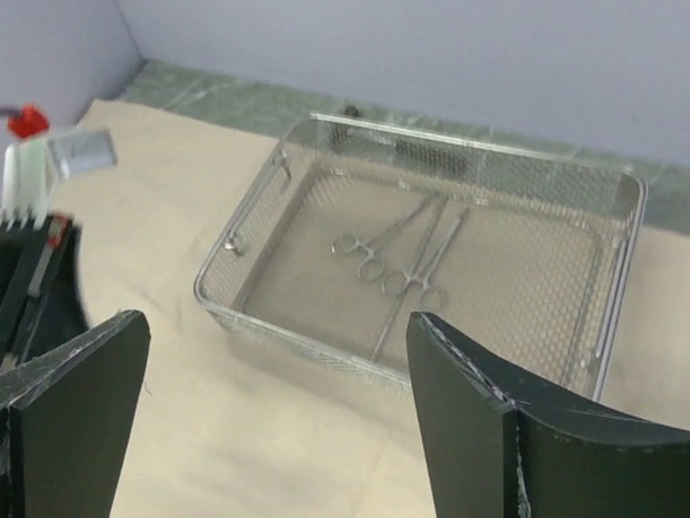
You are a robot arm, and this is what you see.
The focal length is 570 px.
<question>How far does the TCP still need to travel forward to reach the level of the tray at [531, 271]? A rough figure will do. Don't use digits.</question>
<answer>ten inches</answer>
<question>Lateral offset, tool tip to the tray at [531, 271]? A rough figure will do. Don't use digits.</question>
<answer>right by nine inches</answer>
